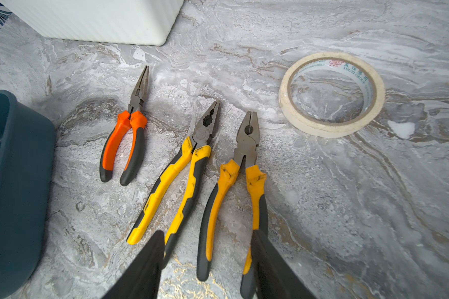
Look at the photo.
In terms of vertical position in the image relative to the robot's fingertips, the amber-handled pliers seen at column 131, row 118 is further up.
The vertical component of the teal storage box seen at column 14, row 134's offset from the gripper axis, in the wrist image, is 4 mm up.
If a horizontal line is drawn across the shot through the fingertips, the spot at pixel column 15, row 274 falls below it.
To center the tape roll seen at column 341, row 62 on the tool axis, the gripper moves 155 mm right and 78 mm up.
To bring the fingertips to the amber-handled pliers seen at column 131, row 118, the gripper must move 103 mm left, 16 mm up and 149 mm forward.
